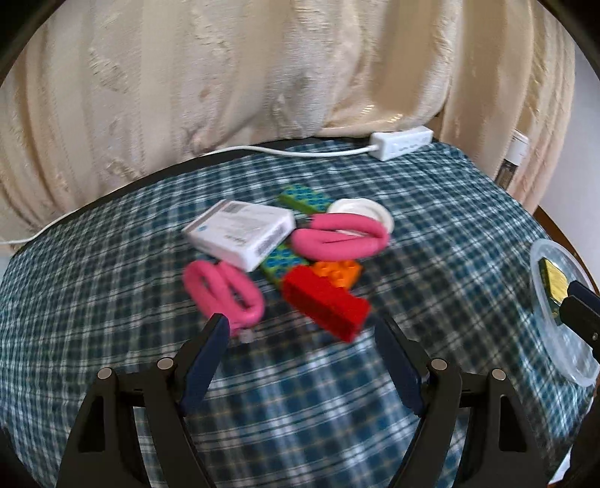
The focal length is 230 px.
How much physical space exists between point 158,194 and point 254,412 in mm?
325

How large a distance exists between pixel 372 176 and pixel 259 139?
210 millimetres

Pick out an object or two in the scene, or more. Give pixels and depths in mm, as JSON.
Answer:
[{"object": "white box", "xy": [240, 235], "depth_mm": 185}, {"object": "orange brick", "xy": [338, 272], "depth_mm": 180}, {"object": "white lid", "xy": [355, 206], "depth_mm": 237}, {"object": "red brick", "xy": [324, 302], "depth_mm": 152}, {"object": "blue-green plaid cloth", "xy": [431, 233], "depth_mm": 239}]

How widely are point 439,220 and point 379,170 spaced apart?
0.422ft

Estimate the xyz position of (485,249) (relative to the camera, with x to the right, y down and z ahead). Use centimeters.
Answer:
(22.9, -0.7, 22.0)

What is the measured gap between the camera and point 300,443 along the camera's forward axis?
0.12 metres

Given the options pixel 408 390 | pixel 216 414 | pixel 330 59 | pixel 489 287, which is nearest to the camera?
pixel 408 390

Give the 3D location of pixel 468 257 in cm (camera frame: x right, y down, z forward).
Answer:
(19.1, 0.3, 21.3)

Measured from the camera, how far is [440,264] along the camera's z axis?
0.21m

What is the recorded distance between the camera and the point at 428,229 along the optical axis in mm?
243

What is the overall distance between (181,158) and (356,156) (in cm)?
30.9

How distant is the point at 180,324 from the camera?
0.17 meters

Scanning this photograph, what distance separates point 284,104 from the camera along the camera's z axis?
0.989ft

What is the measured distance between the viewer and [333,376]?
0.15m

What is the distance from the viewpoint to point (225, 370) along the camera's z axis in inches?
5.84

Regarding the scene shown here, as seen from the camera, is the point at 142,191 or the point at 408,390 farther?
the point at 142,191

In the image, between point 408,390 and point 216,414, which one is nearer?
point 408,390

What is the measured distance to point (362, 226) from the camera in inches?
7.69
